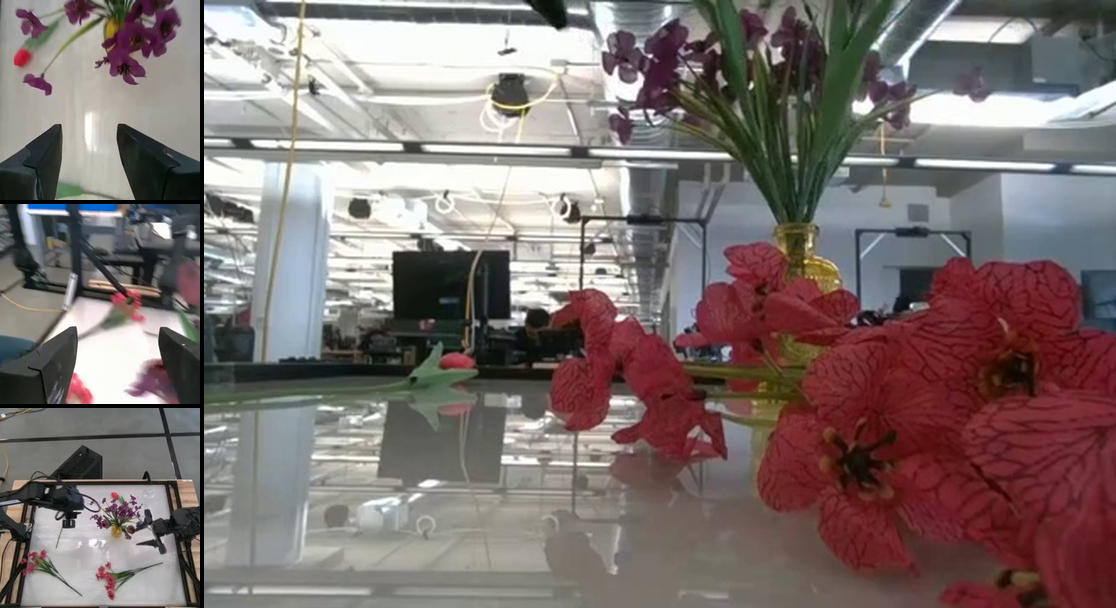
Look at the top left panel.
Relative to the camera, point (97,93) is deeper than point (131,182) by 32 centimetres.
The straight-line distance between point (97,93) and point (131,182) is 33 centimetres.
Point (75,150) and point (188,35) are 34 centimetres apart.
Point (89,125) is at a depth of 40 centimetres.
